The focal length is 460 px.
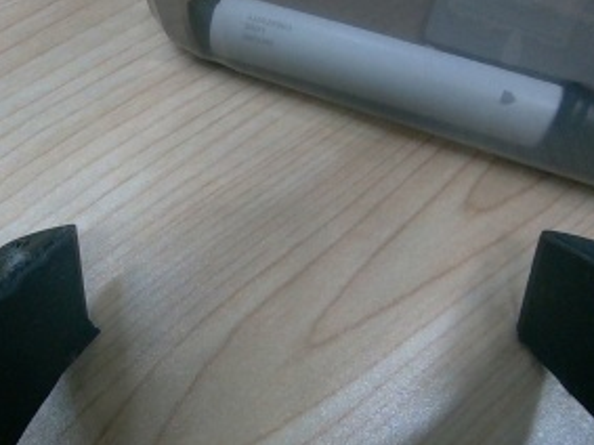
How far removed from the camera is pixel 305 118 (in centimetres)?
12.2

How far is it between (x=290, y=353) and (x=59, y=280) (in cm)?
4.7

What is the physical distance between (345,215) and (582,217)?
0.188 ft

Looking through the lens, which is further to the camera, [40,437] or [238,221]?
[238,221]

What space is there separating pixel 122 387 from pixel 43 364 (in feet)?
0.075

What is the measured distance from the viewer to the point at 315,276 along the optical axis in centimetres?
10.3

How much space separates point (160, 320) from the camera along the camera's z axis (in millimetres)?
96

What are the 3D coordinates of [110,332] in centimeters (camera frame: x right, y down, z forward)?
(-4.0, 2.3, 9.3)

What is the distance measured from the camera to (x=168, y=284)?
0.099 metres

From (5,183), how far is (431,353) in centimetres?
10.7

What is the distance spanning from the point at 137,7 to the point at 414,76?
0.087 m

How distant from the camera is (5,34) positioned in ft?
0.419

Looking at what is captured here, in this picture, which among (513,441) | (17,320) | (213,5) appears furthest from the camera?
(213,5)

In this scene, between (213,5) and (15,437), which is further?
(213,5)

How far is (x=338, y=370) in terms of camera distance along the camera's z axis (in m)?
0.094

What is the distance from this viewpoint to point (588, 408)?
77 mm

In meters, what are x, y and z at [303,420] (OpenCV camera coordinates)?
(0.001, 0.039, 0.089)

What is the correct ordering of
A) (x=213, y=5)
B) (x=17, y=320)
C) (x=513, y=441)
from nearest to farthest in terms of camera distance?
(x=17, y=320)
(x=513, y=441)
(x=213, y=5)

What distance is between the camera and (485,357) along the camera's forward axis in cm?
9.8

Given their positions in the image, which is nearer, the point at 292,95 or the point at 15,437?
the point at 15,437

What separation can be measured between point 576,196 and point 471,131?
0.032m

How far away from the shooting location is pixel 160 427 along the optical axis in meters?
0.086

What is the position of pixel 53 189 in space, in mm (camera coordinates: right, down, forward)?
(-60, -8, 107)
